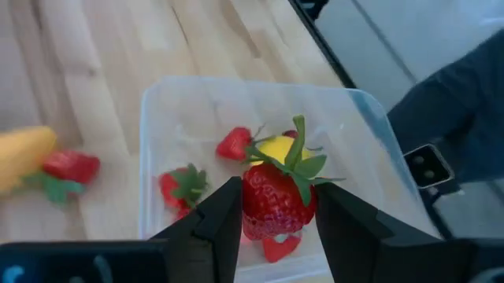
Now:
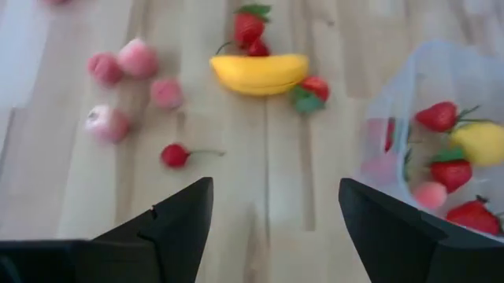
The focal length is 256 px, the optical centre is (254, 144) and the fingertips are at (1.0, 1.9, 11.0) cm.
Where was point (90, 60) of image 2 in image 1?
out of view
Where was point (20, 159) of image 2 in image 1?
out of view
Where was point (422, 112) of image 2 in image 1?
[221, 143]
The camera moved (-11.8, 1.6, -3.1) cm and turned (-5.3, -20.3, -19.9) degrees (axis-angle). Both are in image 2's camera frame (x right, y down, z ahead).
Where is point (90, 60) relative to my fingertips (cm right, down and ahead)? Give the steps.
In image 1: out of view, so can't triangulate
Depth ≈ 22.7 cm
Right of the camera ≈ -14.7 cm
Down from the camera ≈ -7.5 cm
From the fingertips = (right, down, depth) − fingertips = (-14.7, -7.5, 22.7) − (1.0, 1.9, 11.0) = (-15.7, -9.4, 11.7) cm
Between the fingers? no
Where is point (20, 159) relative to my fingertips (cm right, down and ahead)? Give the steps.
In image 1: out of view, so can't triangulate
Depth ≈ 21.7 cm
Right of the camera ≈ -20.1 cm
Down from the camera ≈ 1.4 cm
From the fingertips = (right, down, depth) − fingertips = (-20.1, 1.4, 21.7) − (1.0, 1.9, 11.0) = (-21.1, -0.5, 10.7) cm
Between the fingers? no
